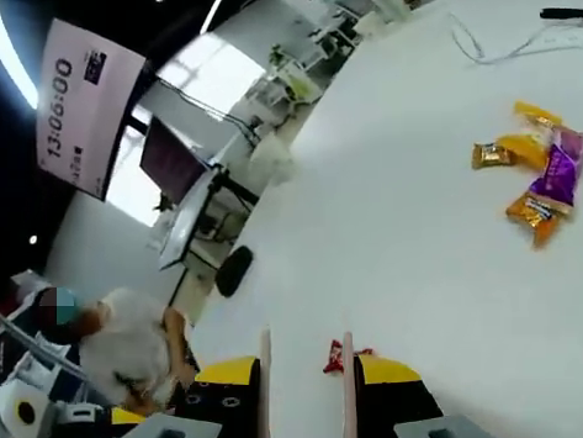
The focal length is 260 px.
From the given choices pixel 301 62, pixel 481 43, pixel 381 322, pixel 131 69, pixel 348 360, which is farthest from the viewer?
pixel 301 62

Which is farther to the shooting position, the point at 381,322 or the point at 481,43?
the point at 481,43

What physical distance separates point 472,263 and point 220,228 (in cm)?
340.7

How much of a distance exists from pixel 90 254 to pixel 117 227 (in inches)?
27.92

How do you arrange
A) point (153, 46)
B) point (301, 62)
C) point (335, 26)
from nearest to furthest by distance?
point (335, 26), point (301, 62), point (153, 46)

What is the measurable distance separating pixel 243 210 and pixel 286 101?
7.739 feet

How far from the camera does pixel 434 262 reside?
0.610 feet

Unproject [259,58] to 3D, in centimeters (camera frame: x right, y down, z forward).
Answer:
(-70.9, -336.0, 470.0)

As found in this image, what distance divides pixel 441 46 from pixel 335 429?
0.590 meters

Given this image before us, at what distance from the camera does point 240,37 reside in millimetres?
4515

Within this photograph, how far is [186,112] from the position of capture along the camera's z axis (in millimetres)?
4228

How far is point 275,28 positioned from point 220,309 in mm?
6204

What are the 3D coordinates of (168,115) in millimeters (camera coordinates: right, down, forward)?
(-2237, -1893, 4094)

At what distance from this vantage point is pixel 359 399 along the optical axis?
0.072m

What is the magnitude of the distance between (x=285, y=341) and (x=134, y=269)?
434.0 centimetres

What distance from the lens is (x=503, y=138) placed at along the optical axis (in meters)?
0.159

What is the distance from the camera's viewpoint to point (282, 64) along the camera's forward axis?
3.356m

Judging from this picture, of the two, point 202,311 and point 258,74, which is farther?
point 258,74

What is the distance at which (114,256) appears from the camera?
139.52 inches

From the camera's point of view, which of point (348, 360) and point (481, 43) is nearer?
point (348, 360)

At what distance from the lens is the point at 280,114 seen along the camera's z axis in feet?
13.816

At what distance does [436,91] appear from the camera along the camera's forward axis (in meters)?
0.298

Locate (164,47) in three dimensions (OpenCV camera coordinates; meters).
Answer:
(-2.435, -3.273, 3.733)
